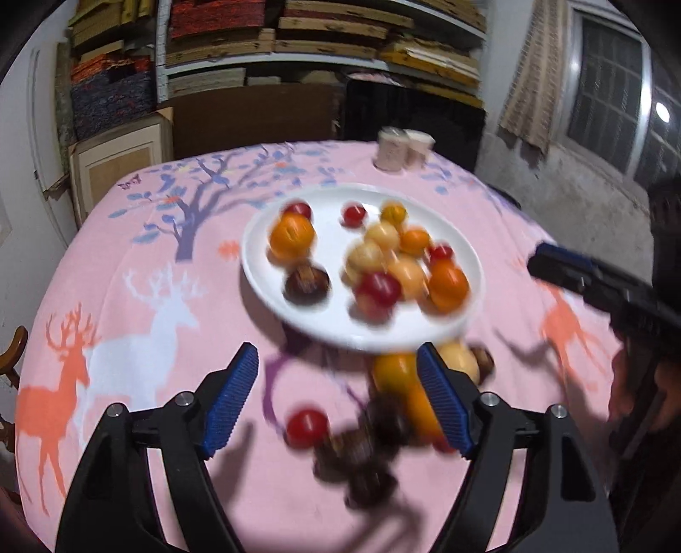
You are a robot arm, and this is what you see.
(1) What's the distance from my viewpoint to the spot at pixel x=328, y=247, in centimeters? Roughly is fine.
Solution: around 30 centimeters
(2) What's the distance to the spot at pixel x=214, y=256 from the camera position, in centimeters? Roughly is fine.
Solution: around 27 centimeters
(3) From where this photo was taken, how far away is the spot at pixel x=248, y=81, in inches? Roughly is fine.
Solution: around 38 inches
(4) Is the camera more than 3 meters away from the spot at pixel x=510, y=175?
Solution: nope
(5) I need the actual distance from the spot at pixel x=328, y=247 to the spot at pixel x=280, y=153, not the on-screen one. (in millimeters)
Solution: around 358 millimeters
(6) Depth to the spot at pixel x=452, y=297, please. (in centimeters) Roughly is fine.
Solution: around 21 centimeters
